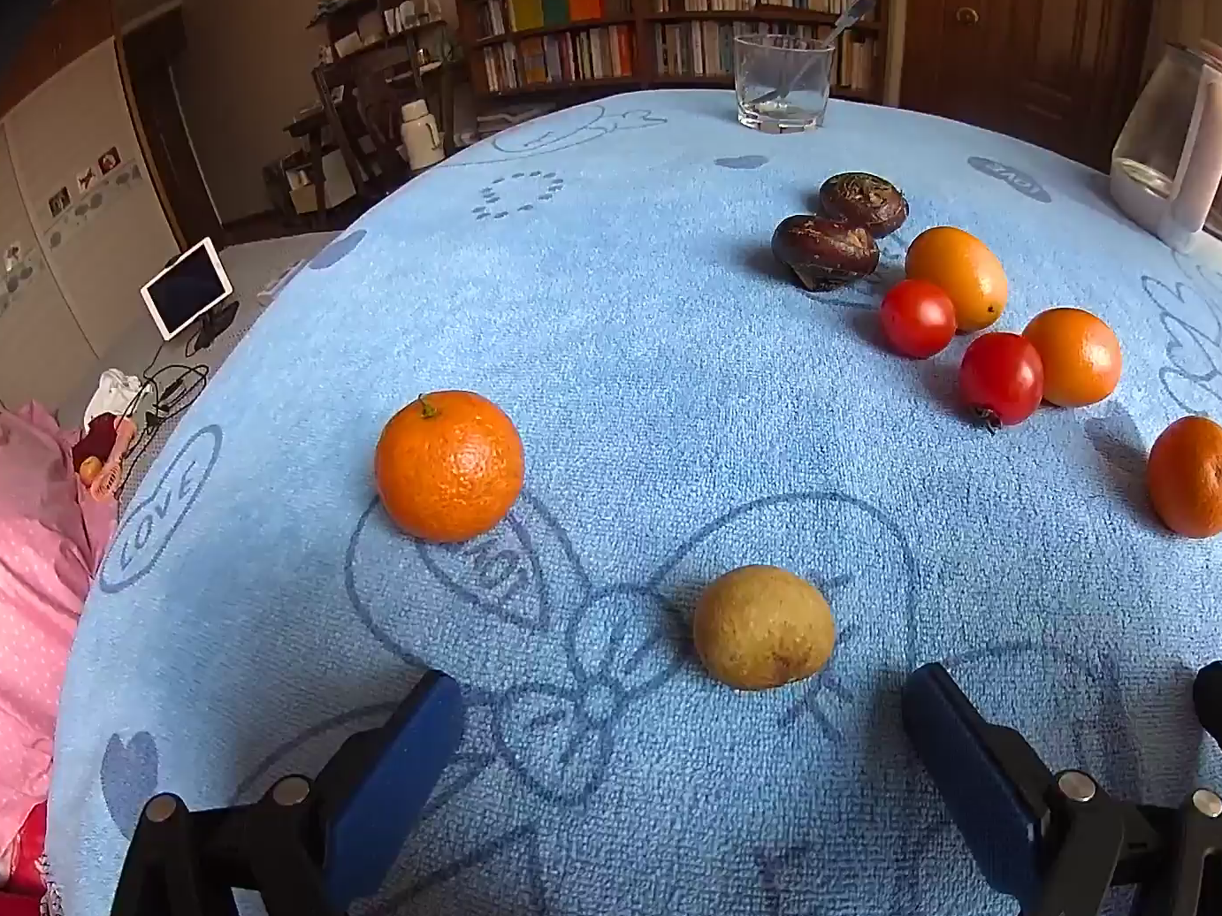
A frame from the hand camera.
[request] Which direction would be a mistaken instruction for sliding from the tan round fruit at pixel 765,617 over to the mandarin at pixel 448,467 in this image, left or right?
[reply] Right
[request] If the gripper drifted off the tan round fruit at pixel 765,617 and ended up over the mandarin at pixel 448,467, which way did it drift, right or left?
[reply] Left
